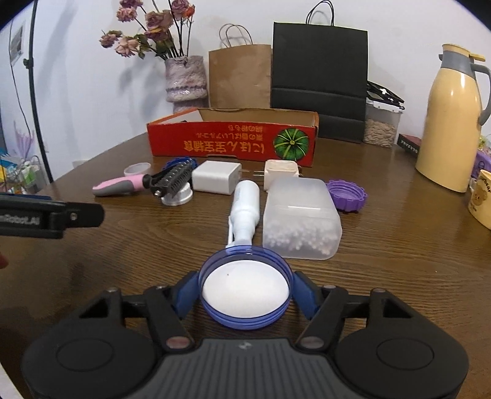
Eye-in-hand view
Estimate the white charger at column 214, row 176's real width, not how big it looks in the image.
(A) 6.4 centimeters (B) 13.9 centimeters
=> A
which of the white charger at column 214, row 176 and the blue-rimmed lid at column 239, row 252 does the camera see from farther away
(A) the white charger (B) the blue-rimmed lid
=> A
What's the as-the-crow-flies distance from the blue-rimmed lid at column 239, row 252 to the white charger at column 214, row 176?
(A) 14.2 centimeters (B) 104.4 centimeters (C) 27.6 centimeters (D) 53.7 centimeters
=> A
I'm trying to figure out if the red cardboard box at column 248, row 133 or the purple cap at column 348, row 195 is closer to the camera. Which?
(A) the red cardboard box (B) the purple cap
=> B
